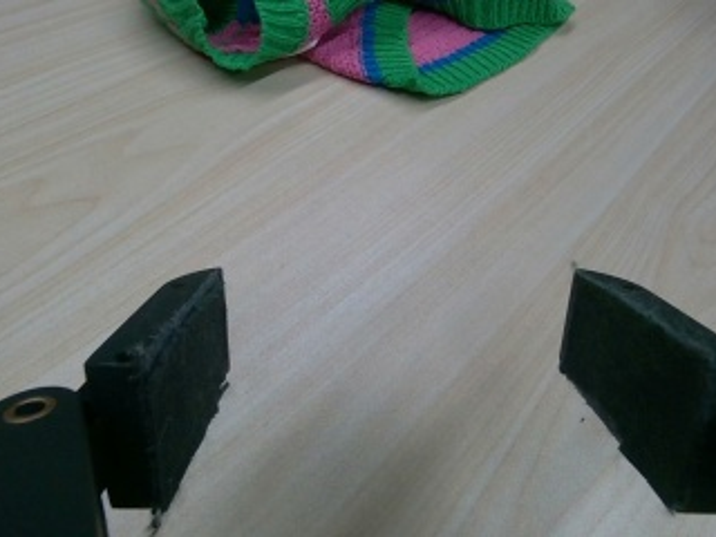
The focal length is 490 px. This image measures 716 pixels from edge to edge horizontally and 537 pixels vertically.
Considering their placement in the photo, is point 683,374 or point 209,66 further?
point 209,66

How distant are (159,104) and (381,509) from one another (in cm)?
17.6

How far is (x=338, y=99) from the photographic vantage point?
212mm

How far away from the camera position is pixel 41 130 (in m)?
0.19

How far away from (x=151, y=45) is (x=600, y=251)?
21.4cm

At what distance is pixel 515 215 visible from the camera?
182 mm

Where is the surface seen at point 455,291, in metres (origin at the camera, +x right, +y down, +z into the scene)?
(0.032, 0.008, 0.161)

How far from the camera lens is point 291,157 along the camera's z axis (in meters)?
0.19

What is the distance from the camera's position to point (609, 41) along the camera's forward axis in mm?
256

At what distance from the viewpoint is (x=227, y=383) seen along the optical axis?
136mm

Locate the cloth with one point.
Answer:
(381,27)

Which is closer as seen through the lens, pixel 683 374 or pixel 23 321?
pixel 683 374

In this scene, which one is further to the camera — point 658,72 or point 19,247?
point 658,72

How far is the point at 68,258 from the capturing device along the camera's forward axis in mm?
156

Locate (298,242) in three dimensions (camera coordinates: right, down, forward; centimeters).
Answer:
(-2.0, -0.9, 16.7)

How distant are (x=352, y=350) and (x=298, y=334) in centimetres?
1.7

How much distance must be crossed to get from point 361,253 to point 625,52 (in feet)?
0.64

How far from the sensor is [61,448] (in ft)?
0.18
